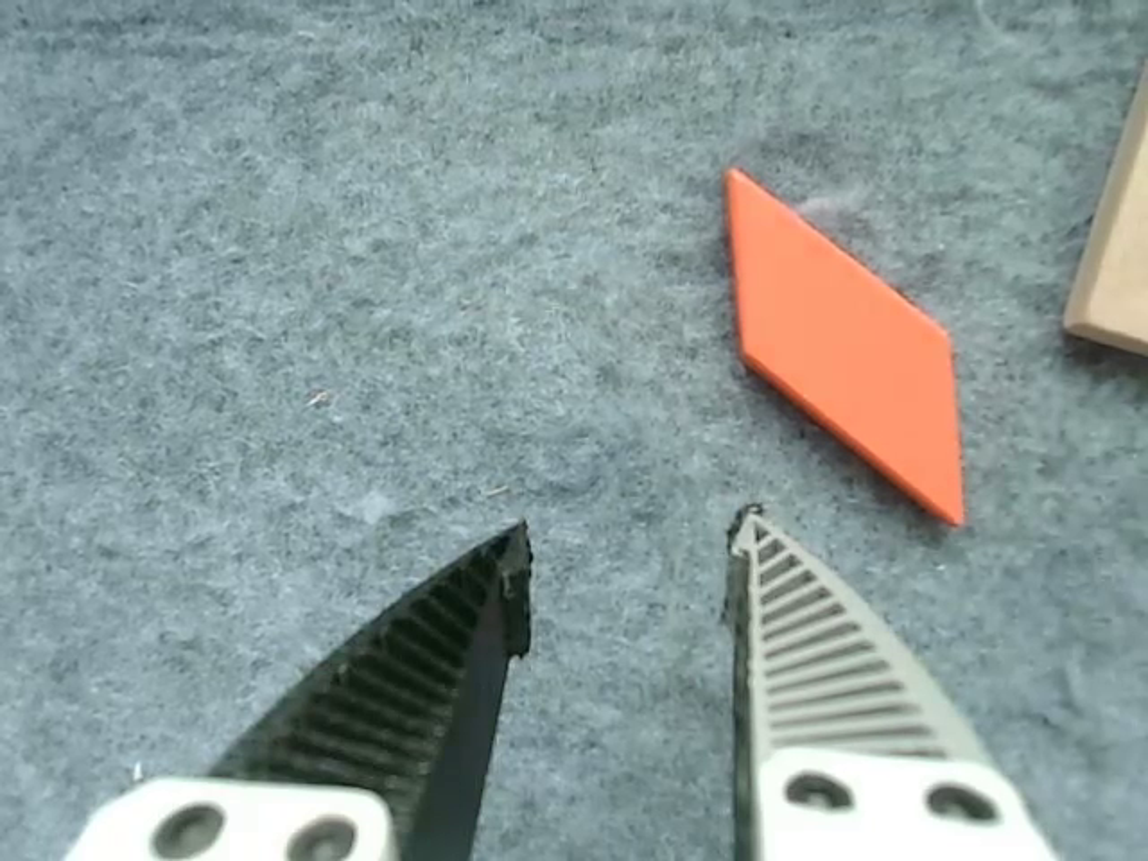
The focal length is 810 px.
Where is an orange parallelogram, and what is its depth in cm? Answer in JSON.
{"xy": [827, 330], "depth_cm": 14.3}
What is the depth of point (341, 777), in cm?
8.1
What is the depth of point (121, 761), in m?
0.166
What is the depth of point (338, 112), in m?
0.165
